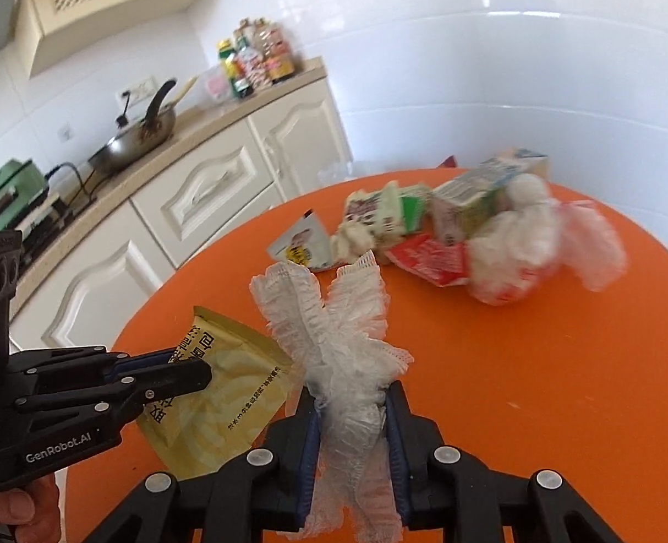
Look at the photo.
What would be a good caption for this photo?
Black grippers hold a frilly white item and a yellow packet over an orange table in a kitchen.
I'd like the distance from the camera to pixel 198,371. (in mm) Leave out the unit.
165
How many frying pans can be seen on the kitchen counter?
There is one frying pan on the counter.
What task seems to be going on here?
Someone seems to be using hand-held grippers to pick up or sort items from a cluttered table.
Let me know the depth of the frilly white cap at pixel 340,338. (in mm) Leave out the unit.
116
